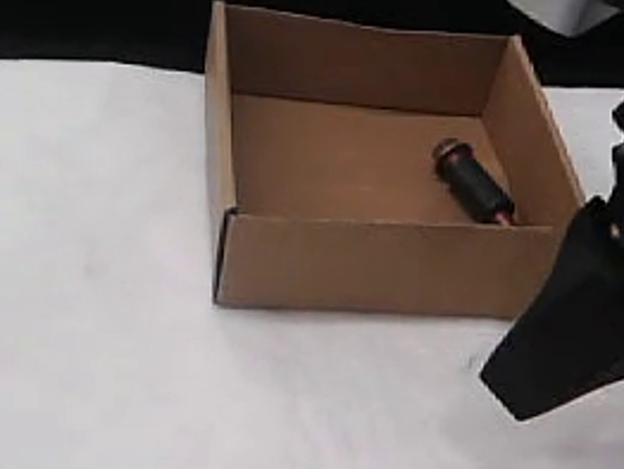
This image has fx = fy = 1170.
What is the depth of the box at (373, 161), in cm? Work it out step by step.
Actual size ≈ 15.5 cm
Edge pixels: (208, 154), (574, 171)
Apparent size = √((574 − 208)² + (171 − 154)²) = 366 px
Depth = focal length × actual size ÷ apparent size = 1170 × 15.5 ÷ 366 = 49.5 cm
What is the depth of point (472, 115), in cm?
60.2
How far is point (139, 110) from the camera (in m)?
0.546
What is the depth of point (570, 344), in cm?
34.3
